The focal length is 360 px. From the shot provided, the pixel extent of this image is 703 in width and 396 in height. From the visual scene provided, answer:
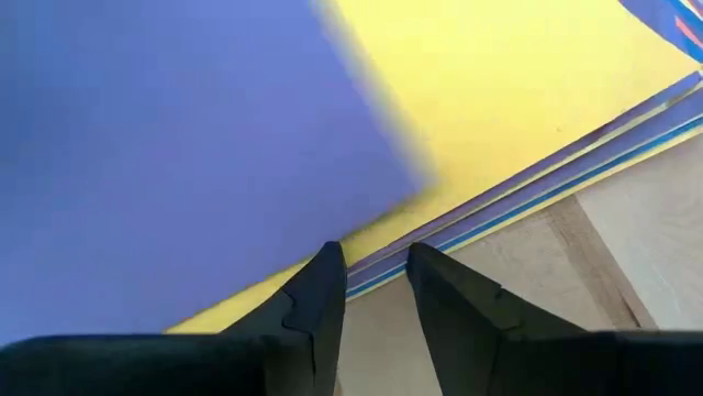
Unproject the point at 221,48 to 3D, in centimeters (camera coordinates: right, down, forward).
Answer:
(-4.5, -5.2, 12.2)

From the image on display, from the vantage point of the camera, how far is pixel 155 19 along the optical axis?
0.126 meters

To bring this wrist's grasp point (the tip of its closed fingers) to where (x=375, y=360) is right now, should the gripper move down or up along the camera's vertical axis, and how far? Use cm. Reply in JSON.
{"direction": "down", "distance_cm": 2.6}

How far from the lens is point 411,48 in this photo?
0.112m

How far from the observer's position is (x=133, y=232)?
0.398 ft

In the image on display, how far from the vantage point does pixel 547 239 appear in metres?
0.099

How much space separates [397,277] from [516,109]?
6.1cm

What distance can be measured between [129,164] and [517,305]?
5.03 inches

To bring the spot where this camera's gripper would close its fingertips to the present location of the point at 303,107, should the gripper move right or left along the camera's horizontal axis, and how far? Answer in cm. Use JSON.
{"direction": "left", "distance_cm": 2.6}

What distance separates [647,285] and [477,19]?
9.0 centimetres

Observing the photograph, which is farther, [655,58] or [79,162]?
[79,162]

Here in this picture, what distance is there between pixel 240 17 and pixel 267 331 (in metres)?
0.108

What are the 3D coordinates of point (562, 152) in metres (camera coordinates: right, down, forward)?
(0.061, -0.014, 0.102)

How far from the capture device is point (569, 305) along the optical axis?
3.77 inches

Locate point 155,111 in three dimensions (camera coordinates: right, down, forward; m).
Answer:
(-0.069, -0.031, 0.124)

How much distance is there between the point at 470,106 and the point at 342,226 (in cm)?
5.3

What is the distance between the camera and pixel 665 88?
0.099 m

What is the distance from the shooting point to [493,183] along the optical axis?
0.342 ft

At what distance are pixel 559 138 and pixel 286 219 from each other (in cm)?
8.5

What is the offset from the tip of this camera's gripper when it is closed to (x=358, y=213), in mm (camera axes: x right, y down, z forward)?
(-8, -14, 1)

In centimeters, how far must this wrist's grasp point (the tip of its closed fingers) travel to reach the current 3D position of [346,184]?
2.6

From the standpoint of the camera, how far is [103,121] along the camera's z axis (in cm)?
12.7

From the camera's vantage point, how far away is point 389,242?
4.25 inches

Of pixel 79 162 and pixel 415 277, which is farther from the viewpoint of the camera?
pixel 79 162
